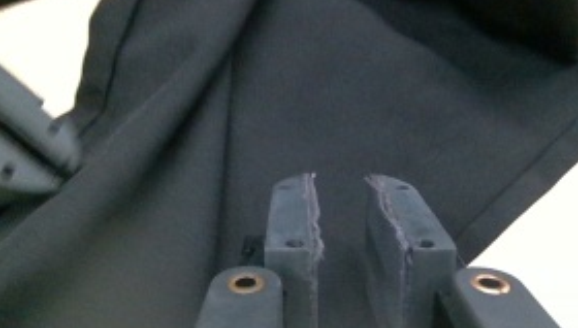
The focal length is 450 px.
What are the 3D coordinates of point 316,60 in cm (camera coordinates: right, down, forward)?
(1.1, -3.9, 17.3)

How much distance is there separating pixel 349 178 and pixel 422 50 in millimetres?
66

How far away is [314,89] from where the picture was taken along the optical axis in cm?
16.7

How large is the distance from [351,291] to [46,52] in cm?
15.9

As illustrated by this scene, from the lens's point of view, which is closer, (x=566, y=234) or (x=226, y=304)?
(x=226, y=304)

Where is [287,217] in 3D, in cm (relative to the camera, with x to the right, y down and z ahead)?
(0.0, 1.0, 8.6)

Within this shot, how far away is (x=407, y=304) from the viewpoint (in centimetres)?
7.3

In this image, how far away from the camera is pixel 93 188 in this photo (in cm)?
11.6

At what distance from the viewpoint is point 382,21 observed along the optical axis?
17.9cm

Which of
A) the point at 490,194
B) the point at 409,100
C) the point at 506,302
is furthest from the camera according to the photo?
the point at 409,100

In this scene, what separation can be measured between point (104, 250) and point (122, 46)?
83mm

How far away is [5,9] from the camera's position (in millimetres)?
202

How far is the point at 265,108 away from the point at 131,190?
59 millimetres

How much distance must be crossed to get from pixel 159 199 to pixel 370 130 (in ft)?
0.240

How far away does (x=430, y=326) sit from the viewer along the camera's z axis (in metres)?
0.073

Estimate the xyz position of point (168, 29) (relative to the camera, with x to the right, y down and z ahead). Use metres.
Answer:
(-0.044, -0.049, 0.166)

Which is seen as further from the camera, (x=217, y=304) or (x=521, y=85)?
(x=521, y=85)

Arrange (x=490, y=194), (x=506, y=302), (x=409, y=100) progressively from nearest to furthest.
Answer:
(x=506, y=302), (x=490, y=194), (x=409, y=100)

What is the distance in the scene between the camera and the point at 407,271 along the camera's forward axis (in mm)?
72

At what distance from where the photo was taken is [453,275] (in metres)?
0.070

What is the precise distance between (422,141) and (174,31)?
0.314 feet

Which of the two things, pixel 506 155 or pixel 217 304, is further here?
pixel 506 155

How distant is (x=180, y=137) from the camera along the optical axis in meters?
0.145
